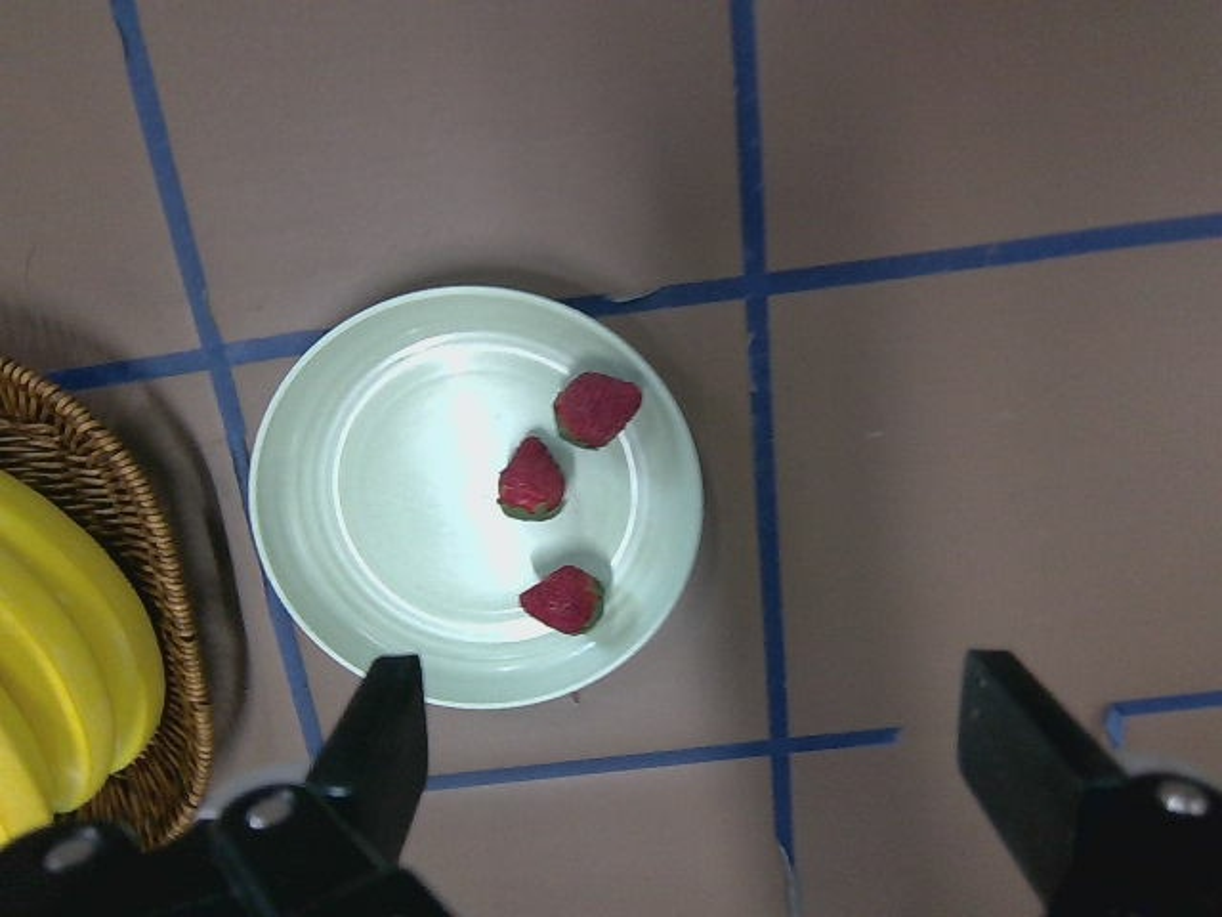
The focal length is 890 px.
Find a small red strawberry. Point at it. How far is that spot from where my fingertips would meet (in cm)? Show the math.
Where the fingertips would meet: at (690, 672), depth ≈ 15.9 cm
Small red strawberry: at (566, 600), depth ≈ 39.9 cm
Forward = object depth - fingertip depth = 39.9 - 15.9 = 24.0 cm
Right of the fingertips ≈ -3.8 cm
Down from the fingertips ≈ 2.7 cm
Straight-line distance = √(forward² + right² + down²) = √(24.0² + (-3.8)² + 2.7²) = 24.4 cm
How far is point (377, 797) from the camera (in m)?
0.117
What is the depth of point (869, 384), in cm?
39.4
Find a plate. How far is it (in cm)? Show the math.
Location: (392, 553)
Opposite edges: (267, 414), (687, 576)
Apparent size = √((687 - 267)² + (576 - 414)²) = 450 px
Real size ≈ 19.3 cm
Depth = focal length · real size / apparent size = 890 · 19.3 / 450 = 38.2 cm
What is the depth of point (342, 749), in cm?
11.3
